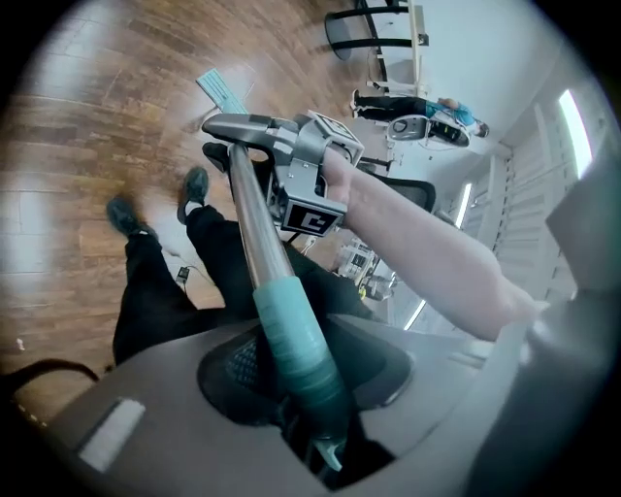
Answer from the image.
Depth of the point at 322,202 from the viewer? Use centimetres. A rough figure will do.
Approx. 13 centimetres
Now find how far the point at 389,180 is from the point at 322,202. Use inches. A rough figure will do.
Approx. 22 inches
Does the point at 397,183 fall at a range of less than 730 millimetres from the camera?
Yep
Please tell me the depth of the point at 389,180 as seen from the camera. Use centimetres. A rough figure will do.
Approx. 52 centimetres
